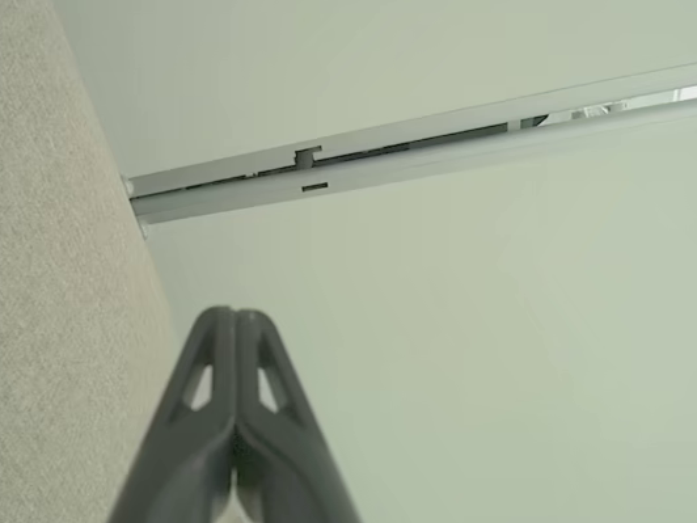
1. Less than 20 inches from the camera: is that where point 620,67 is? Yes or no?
No
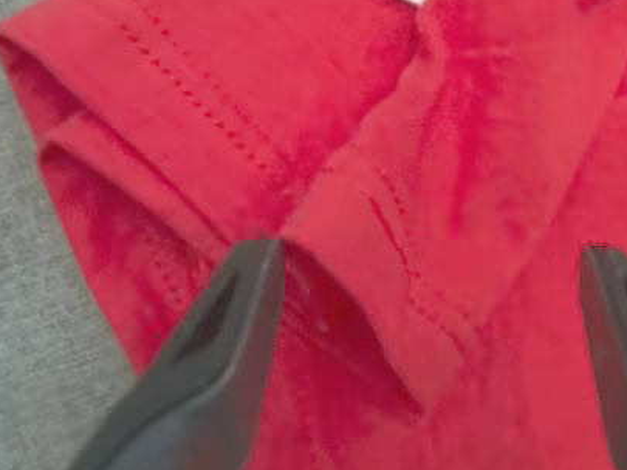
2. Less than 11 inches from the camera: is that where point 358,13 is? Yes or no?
Yes
